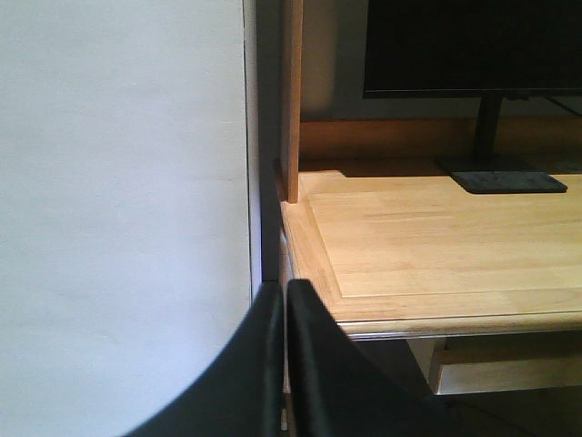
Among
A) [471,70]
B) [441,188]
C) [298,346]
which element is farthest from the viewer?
[441,188]

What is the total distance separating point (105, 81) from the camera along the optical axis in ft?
2.089

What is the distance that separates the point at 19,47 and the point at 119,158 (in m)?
0.193

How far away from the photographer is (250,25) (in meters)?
0.638

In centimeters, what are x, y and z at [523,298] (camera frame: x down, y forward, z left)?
(10.9, 50.0, -26.6)

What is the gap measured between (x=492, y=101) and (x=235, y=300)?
1.938 ft

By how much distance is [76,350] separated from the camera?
0.816 metres

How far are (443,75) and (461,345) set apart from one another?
1.394 feet

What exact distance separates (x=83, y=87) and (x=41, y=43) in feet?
0.243

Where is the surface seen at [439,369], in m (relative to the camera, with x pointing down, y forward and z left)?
(0.188, 0.503, -0.175)

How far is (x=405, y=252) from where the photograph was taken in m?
0.589

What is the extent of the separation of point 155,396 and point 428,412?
920 millimetres

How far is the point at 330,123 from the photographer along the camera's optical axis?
0.908 meters

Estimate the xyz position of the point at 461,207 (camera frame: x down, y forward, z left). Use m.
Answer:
(0.013, 0.718, -0.285)

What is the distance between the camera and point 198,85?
64.9 centimetres

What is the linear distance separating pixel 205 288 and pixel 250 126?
297mm

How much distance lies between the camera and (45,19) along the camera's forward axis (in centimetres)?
59.9

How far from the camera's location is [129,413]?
2.905ft

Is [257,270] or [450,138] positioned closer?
[257,270]

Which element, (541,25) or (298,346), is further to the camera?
(541,25)

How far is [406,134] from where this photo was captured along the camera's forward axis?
3.005 ft

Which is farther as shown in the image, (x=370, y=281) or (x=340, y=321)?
(x=370, y=281)

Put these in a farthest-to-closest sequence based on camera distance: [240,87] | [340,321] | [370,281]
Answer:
1. [240,87]
2. [370,281]
3. [340,321]
